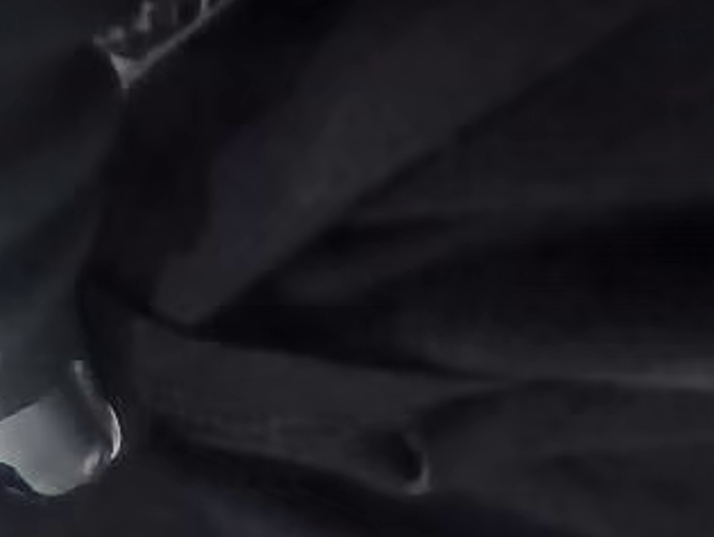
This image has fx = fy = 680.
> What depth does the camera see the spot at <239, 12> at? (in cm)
6.0
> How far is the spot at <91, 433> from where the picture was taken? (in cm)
7.9
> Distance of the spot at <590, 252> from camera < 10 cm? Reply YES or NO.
YES
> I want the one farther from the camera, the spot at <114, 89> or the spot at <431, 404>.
spot at <431, 404>
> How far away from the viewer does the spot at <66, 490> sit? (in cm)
8.8
